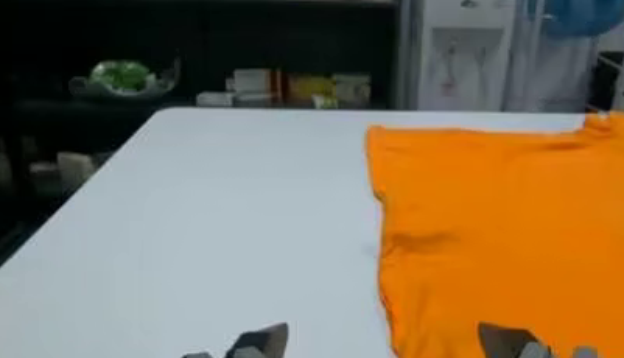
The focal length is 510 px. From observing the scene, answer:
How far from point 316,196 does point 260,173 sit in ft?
0.274

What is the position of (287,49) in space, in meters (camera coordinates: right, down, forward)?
(-0.091, -0.499, 2.037)

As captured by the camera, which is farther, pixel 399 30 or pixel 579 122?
pixel 399 30

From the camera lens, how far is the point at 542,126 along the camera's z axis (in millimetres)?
709

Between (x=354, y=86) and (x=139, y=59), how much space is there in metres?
0.841

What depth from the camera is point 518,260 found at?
0.405 m

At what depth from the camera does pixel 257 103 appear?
196.5cm

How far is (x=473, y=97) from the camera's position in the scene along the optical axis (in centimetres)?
174.6

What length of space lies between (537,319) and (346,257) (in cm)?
15.7

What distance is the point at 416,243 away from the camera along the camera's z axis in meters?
0.431

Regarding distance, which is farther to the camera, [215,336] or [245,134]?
[245,134]

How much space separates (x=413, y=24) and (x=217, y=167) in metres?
1.315

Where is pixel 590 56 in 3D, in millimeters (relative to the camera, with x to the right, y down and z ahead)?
(1123, -494, 1984)

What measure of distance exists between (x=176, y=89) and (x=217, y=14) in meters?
0.323

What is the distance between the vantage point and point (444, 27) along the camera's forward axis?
1.635 metres

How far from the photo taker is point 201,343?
337 millimetres

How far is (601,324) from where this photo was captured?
0.332 meters

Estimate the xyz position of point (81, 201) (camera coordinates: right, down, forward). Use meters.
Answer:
(-0.225, 0.023, 0.527)

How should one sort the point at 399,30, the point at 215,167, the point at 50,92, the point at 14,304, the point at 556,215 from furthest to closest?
the point at 50,92
the point at 399,30
the point at 215,167
the point at 556,215
the point at 14,304

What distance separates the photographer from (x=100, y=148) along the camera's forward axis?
2.187 m

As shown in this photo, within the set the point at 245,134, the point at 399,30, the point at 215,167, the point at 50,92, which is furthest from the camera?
the point at 50,92

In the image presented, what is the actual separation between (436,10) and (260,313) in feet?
4.792

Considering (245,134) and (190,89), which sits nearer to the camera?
(245,134)
